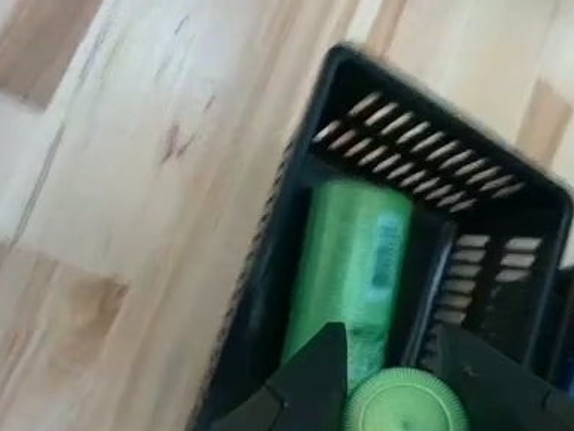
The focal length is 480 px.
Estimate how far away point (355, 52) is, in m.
0.14
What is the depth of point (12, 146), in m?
0.14
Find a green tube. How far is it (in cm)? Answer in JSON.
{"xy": [360, 218], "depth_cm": 16.9}
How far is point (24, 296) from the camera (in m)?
0.15
